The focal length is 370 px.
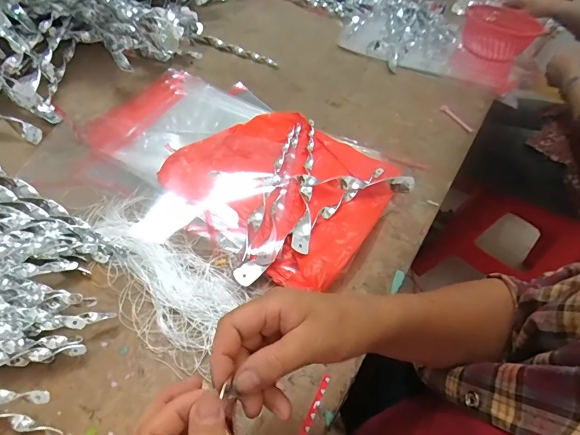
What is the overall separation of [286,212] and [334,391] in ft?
0.742

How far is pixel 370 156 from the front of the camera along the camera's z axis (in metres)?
0.617

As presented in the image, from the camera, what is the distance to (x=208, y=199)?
19.68 inches

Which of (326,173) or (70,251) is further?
(326,173)

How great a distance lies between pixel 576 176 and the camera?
91.0 cm

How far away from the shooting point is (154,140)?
0.560 metres

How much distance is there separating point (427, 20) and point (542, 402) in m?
1.058

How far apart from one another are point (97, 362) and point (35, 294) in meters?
0.093

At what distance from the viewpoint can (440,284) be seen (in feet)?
4.471

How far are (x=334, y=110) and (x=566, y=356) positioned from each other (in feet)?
1.848

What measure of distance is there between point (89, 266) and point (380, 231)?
37.7 centimetres

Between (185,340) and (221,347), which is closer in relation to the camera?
(221,347)

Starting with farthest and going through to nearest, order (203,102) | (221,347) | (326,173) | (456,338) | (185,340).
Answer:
(203,102) > (326,173) > (185,340) > (456,338) > (221,347)

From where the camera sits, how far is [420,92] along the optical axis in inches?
31.49

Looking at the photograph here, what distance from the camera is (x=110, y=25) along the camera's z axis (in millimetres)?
669

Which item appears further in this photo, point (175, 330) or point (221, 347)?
point (175, 330)

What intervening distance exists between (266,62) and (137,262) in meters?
0.551

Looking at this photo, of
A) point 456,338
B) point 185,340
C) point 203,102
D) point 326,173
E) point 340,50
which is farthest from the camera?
point 340,50

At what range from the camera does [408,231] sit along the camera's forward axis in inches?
21.03

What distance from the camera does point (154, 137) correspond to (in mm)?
565

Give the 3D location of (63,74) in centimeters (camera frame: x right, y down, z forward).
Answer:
(-40.1, -25.3, 63.1)

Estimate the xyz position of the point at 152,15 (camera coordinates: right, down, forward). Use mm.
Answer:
(-267, -388, 701)

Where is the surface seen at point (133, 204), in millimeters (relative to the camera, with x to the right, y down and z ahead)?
(-210, -17, 479)
